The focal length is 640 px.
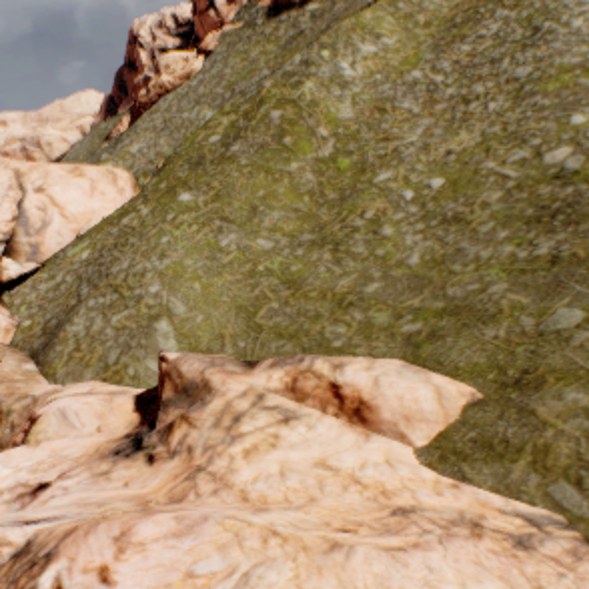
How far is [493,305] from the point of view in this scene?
24.9m

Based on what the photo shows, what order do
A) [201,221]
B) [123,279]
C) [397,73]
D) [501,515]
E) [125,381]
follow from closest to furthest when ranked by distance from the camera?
[501,515], [125,381], [123,279], [201,221], [397,73]

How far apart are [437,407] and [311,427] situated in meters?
3.83

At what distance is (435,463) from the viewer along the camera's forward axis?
18659 mm

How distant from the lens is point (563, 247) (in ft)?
86.2

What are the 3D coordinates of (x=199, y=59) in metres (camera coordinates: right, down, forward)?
(-11.86, -27.76, 78.32)

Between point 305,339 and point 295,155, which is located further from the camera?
point 295,155

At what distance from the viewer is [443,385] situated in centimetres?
2067

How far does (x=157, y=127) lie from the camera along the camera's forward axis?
6978 centimetres

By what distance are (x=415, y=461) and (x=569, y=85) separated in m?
27.0

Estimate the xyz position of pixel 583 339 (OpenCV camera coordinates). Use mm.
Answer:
(8605, 1499, 20948)

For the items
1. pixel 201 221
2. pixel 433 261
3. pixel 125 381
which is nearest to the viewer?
pixel 125 381

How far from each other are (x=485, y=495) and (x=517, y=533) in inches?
71.4

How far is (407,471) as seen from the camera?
1800 centimetres

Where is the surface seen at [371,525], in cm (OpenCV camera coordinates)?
(156, 491, 1347)

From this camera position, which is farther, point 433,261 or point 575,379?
point 433,261

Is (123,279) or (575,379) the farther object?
(123,279)

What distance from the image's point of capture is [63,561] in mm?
10658

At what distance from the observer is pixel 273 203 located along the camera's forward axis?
38.0 meters

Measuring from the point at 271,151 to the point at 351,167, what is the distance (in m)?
5.55

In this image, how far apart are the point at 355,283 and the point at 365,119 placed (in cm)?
1670

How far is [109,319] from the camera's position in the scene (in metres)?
30.8

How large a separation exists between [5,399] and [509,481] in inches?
830
